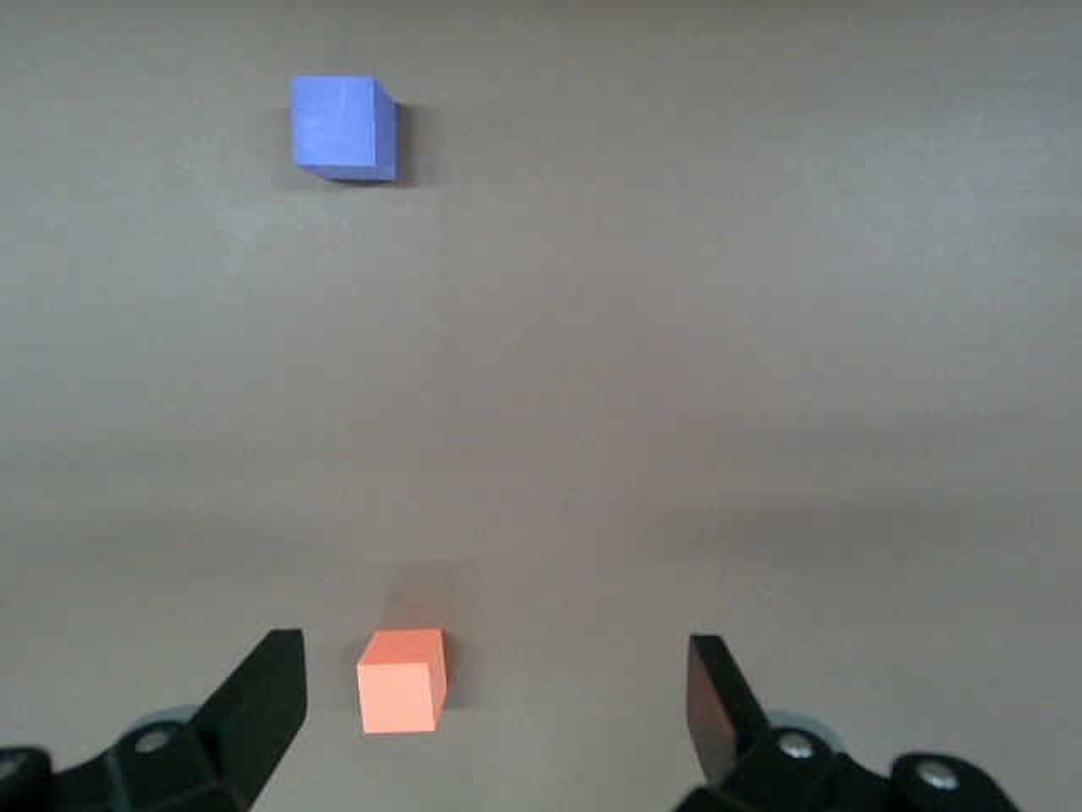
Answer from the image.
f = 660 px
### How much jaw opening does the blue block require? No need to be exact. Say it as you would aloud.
Seventy-four millimetres.

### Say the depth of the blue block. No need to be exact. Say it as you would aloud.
Four hundred fifty-four millimetres.

